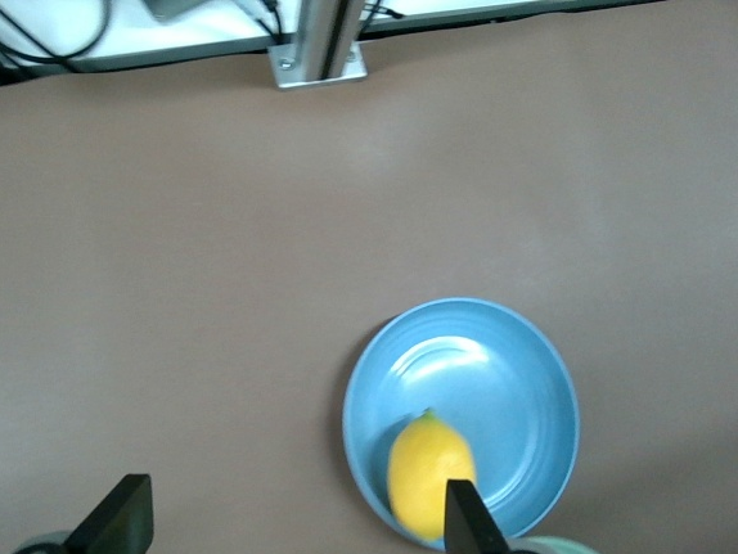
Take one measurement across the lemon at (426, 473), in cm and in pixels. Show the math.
True span ≈ 7.8 cm
Opposite edges: (398, 520), (454, 429)
Span in pixels = √((454 − 398)² + (520 − 429)²) = 107 px
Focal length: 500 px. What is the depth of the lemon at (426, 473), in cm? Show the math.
Distance = focal length × true span / span in pixels = 500 × 7.8 / 107 = 36.4 cm
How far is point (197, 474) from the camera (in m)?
0.379
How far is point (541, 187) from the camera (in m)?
0.469
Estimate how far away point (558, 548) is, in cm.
39.8
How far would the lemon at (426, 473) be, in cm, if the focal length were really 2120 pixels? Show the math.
Distance = focal length × true span / span in pixels = 2120 × 7.8 / 107 = 154.5 cm
